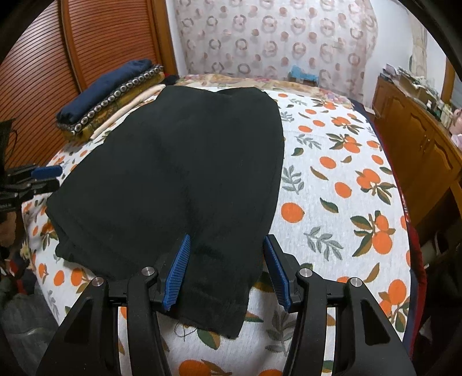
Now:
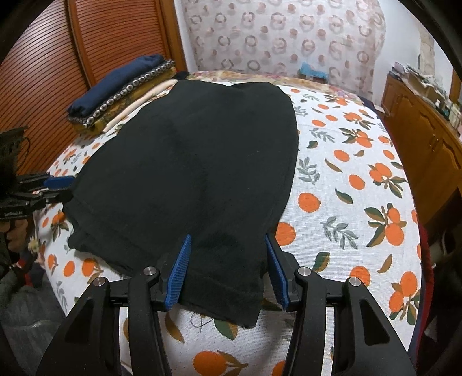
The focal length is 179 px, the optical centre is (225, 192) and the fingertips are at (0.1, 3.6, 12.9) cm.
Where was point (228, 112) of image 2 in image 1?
[212, 120]
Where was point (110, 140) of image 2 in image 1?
[97, 147]
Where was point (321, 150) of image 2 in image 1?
[306, 158]
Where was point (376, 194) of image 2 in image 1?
[363, 201]
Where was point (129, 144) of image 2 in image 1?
[116, 152]
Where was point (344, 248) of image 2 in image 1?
[328, 259]
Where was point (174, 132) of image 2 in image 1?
[160, 139]
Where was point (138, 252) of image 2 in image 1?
[125, 263]
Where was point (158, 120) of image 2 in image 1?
[145, 127]
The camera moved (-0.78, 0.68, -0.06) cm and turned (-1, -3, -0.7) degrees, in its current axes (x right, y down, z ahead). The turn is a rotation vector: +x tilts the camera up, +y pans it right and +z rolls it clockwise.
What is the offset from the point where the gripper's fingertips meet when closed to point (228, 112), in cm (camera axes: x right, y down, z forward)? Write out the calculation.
Match in image 1: (212, 120)
Lens distortion: small
With the camera's turn undone = (212, 120) rotated by (1, 3, 0.7) degrees = (222, 116)
Shift in x = 222 − 228 = -6 px, too small to triangulate
Depth by eye ≈ 21.5 cm
Right of the camera ≈ 0.4 cm
Down from the camera ≈ -10.2 cm
From the fingertips = (right, down, depth) − fingertips = (0.4, -10.2, 21.5) − (0.1, 3.6, 12.9) = (0.3, -13.8, 8.6) cm
Would closing now pinch that exact spot? no
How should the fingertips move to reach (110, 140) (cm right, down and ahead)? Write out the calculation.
Match in image 1: (97, 147)
Lens distortion: too large to triangulate
Depth by eye ≈ 22.9 cm
Right of the camera ≈ -18.1 cm
Down from the camera ≈ -8.1 cm
From the fingertips = (right, down, depth) − fingertips = (-18.1, -8.1, 22.9) − (0.1, 3.6, 12.9) = (-18.2, -11.7, 10.0) cm
Would closing now pinch that exact spot? no
